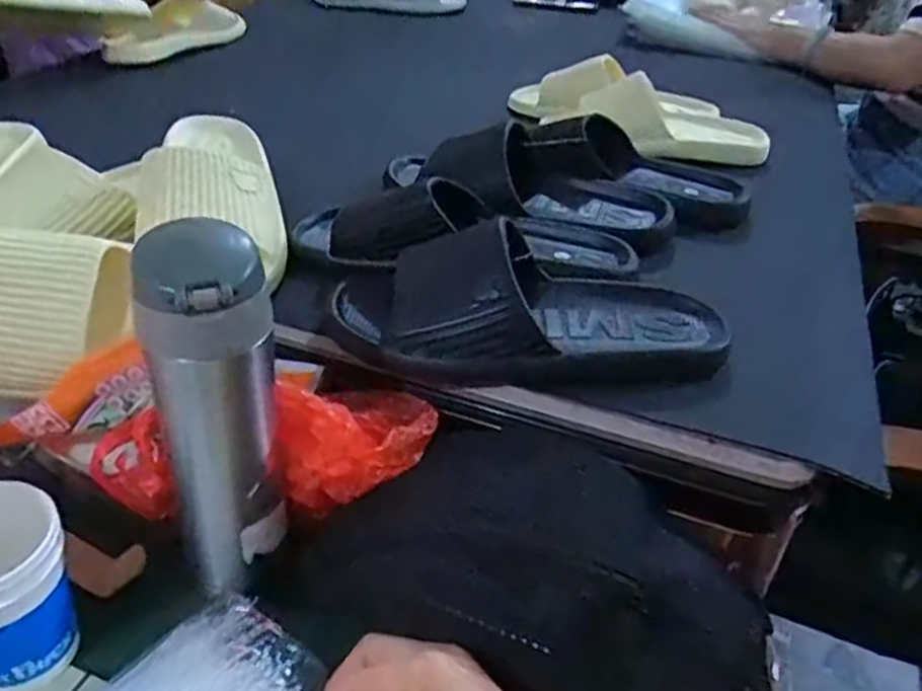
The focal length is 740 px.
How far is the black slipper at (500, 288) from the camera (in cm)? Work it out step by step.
Opposite edges: (325, 318), (725, 320)
Actual span across the line of sight: about 27.1 cm
Span in the image = sqrt((725 - 325)^2 + (320 - 318)^2) = 400 px
Distance from the camera = focal length * actual span / span in the image = 740 * 27.1 / 400 = 50.1 cm
